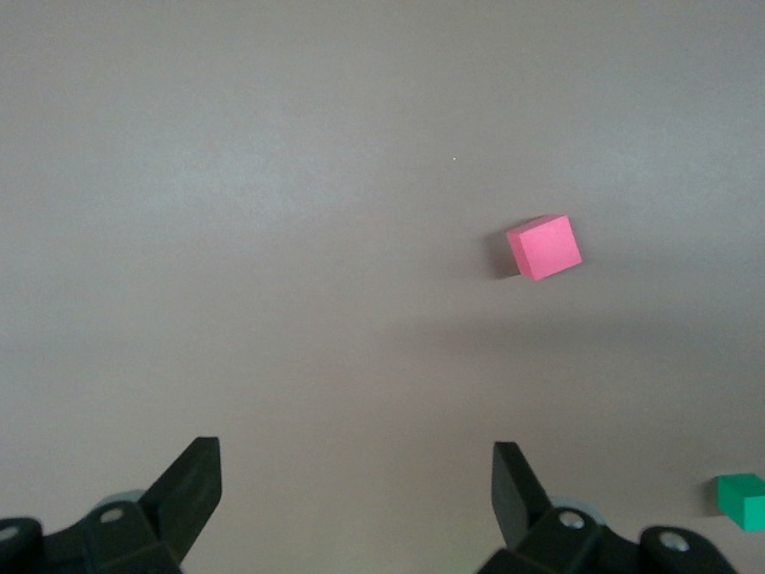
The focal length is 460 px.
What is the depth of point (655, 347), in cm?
61.5
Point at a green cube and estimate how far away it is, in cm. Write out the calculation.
Position in the image: (739, 490)
Opposite edges: (741, 474), (741, 527)
Size in the image = 527 - 474 = 53 px
True size ≈ 6.9 cm
Depth = focal length × true size / size in the image = 460 × 6.9 / 53 = 59.9 cm
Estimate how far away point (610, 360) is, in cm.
61.9
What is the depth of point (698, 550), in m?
0.09
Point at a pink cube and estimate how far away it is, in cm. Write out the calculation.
Position in the image: (543, 244)
Opposite edges: (535, 220), (554, 273)
Size in the image = √((554 - 535)² + (273 - 220)²) = 56 px
True size ≈ 6.6 cm
Depth = focal length × true size / size in the image = 460 × 6.6 / 56 = 54.2 cm
